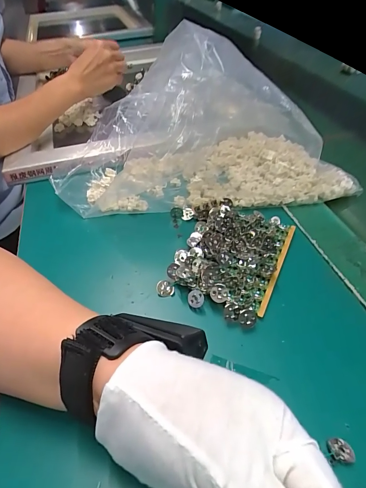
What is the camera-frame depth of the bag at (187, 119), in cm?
38.8
